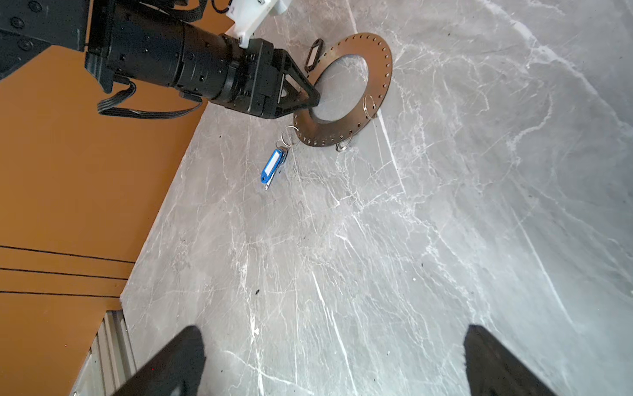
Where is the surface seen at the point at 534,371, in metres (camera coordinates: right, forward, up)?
(0.119, 0.161, -0.088)

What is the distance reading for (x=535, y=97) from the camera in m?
0.189

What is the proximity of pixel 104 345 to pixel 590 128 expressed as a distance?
2.538 ft

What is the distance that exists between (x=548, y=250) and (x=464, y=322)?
0.065m

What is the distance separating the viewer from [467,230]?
0.657 feet

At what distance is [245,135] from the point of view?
17.79 inches

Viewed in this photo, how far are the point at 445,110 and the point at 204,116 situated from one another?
490 millimetres

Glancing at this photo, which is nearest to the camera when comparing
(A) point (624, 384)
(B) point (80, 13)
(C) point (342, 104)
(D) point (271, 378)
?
(A) point (624, 384)

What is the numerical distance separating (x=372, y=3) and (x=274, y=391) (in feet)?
1.314

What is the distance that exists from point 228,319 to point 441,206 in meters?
0.272

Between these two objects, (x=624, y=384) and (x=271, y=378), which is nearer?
(x=624, y=384)

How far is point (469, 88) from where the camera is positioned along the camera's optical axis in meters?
0.223

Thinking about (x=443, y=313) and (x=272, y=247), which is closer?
(x=443, y=313)

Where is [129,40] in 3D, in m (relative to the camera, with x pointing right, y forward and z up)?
(-0.141, 0.220, 0.112)

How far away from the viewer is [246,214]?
39.1cm

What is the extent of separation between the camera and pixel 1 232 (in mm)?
502

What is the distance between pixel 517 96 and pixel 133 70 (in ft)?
0.962

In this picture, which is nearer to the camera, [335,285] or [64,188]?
[335,285]

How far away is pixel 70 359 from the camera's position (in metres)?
0.630

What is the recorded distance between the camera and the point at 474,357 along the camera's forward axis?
3.53 inches

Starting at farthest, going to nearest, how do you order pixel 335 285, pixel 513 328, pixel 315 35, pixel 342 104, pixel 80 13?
1. pixel 315 35
2. pixel 342 104
3. pixel 335 285
4. pixel 80 13
5. pixel 513 328

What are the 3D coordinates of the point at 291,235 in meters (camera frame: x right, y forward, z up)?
(-0.027, 0.323, -0.036)

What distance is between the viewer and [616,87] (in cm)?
16.1
